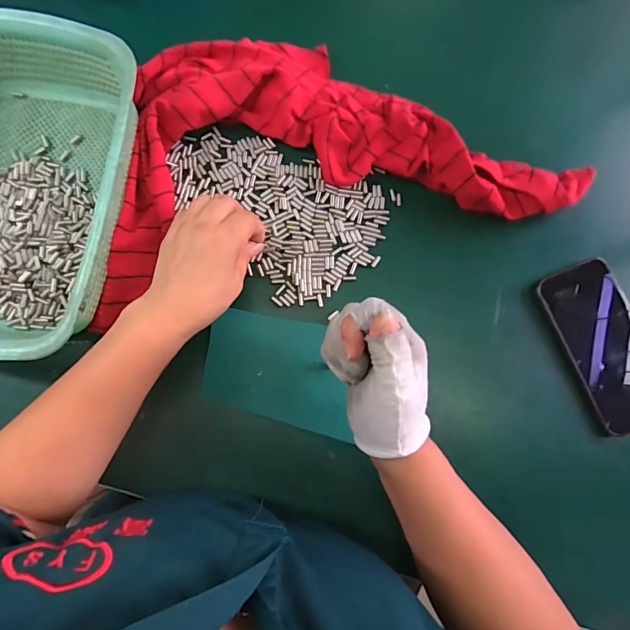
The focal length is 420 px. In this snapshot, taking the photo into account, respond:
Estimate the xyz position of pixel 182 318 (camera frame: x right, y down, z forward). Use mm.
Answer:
(-108, 3, 338)

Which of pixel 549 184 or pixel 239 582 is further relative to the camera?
pixel 549 184

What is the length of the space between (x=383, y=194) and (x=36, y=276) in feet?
1.14

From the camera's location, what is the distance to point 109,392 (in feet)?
1.07

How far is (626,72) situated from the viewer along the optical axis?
468 millimetres

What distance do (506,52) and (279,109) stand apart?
0.35 meters

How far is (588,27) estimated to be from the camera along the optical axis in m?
0.48

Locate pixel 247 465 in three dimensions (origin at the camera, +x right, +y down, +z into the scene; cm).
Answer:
(-6.2, 14.0, 38.6)

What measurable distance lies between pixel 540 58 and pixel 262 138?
37.7 centimetres

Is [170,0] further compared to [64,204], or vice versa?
[170,0]

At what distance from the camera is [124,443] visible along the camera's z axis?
1.244ft

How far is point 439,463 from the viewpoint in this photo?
12.39 inches

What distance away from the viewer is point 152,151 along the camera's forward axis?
0.40 metres

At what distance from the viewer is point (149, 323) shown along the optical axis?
1.097ft

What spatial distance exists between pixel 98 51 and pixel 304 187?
21.7cm

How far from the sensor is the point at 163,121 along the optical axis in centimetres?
41.7

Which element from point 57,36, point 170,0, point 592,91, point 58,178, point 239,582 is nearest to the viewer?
point 239,582

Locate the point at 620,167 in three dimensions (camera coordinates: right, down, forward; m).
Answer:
(0.339, -0.163, 0.460)

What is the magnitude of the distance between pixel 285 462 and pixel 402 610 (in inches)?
6.41

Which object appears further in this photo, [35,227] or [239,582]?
[35,227]

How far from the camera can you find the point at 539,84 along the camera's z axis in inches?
20.92

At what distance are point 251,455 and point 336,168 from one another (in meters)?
0.29

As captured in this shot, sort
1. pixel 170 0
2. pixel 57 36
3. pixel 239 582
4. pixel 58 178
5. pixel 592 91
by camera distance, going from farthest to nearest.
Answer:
pixel 170 0, pixel 592 91, pixel 58 178, pixel 57 36, pixel 239 582
